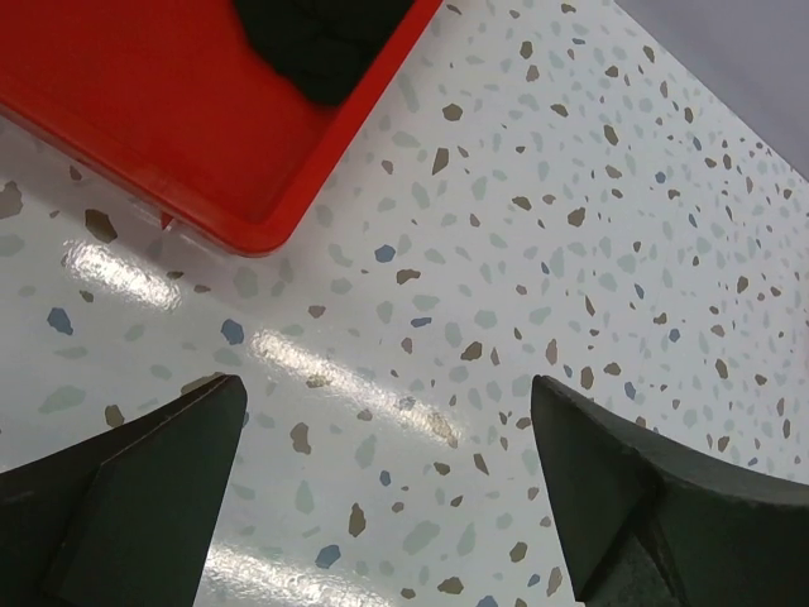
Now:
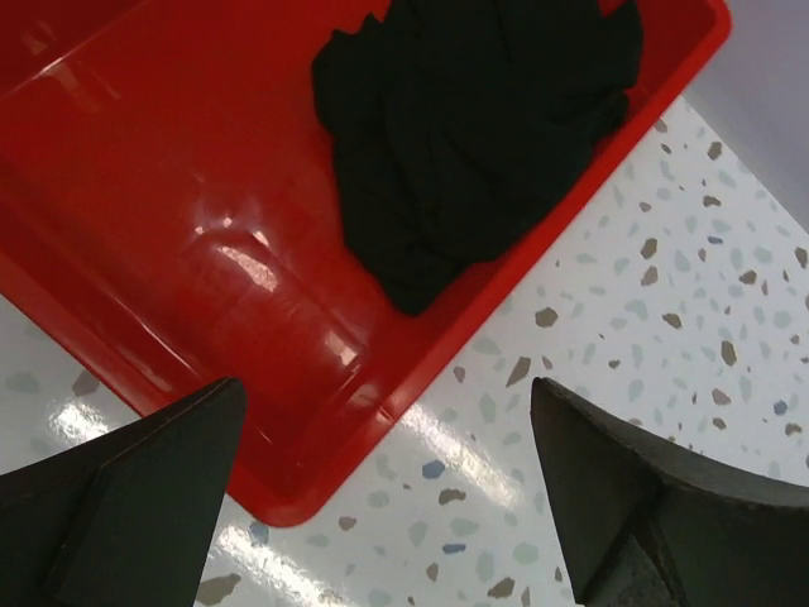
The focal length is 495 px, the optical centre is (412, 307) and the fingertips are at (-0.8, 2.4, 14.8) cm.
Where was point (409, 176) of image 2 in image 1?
out of view
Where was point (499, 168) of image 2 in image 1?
out of view
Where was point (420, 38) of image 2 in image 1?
out of view
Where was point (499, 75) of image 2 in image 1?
out of view
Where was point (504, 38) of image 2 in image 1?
out of view
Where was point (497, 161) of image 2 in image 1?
out of view
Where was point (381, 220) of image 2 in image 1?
[282, 14]
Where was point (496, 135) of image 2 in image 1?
out of view
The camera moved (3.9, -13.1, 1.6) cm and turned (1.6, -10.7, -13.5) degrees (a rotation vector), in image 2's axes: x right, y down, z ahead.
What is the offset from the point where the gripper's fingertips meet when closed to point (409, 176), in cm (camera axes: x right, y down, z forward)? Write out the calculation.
Same point in image 1: out of view, so can't triangulate
Depth by eye ≈ 28.3 cm
Right of the camera = (x - centre x) · depth / focal length = (409 - 412) · 28.3 / 495 = -0.2 cm
Down from the camera = (y - centre y) · depth / focal length = (176 - 307) · 28.3 / 495 = -7.5 cm
Offset = (right, down, depth) - fingertips = (-0.2, -7.5, 28.3) - (-0.8, 2.4, 14.8) = (0.6, -9.9, 13.5) cm
Would the fingertips close on that exact spot? no
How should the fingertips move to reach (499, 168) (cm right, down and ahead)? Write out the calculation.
Same point in image 1: out of view, so can't triangulate
Depth by eye ≈ 27.7 cm
Right of the camera = (x - centre x) · depth / focal length = (499 - 412) · 27.7 / 495 = 4.9 cm
Down from the camera = (y - centre y) · depth / focal length = (168 - 307) · 27.7 / 495 = -7.8 cm
Offset = (right, down, depth) - fingertips = (4.9, -7.8, 27.7) - (-0.8, 2.4, 14.8) = (5.7, -10.2, 12.9) cm
Would the fingertips close on that exact spot? no
